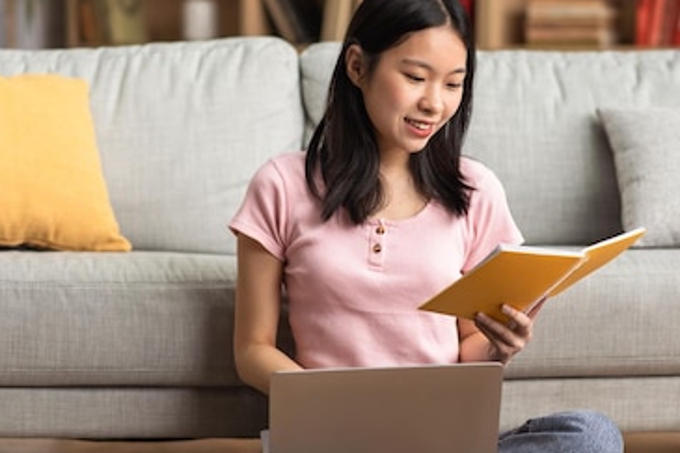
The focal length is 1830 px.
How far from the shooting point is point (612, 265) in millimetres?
2850

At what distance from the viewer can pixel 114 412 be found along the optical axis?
2.82m

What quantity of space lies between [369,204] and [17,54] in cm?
114

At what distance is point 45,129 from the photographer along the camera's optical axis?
3203 millimetres

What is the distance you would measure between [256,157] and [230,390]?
2.11ft

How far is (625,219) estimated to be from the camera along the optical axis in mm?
3187

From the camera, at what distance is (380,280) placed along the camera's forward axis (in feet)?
8.41

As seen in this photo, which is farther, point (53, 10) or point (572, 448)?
point (53, 10)

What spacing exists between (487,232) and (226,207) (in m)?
0.77

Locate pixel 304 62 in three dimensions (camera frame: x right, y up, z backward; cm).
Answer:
(-7, 31, -346)

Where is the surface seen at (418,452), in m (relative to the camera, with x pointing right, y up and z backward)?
(0.10, -0.30, -2.44)

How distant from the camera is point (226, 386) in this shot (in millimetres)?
2817

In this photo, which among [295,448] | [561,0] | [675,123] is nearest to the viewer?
[295,448]

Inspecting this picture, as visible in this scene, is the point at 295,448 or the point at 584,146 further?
the point at 584,146

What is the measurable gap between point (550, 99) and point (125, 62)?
0.80 meters

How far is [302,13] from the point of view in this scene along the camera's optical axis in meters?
5.31

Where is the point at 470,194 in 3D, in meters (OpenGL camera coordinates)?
(0.19, 0.05, -2.65)

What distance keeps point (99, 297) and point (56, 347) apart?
0.33ft

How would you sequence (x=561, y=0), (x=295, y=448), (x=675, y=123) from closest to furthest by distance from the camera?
1. (x=295, y=448)
2. (x=675, y=123)
3. (x=561, y=0)

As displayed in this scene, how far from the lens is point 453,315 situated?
2.46m

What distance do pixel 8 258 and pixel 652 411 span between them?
3.41 ft

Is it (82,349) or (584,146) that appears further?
(584,146)

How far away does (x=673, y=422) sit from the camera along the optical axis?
2848mm
